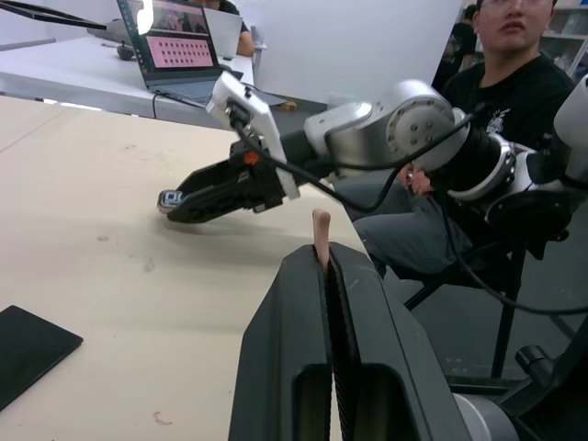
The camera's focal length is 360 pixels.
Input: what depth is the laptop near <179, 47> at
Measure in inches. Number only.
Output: 38.9
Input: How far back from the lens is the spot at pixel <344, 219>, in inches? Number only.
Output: 16.8
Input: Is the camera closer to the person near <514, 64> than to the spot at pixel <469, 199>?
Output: no
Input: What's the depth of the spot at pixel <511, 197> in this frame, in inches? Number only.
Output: 12.9
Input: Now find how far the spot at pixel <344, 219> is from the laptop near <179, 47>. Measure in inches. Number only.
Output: 32.4
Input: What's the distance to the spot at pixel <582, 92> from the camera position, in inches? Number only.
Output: 10.5
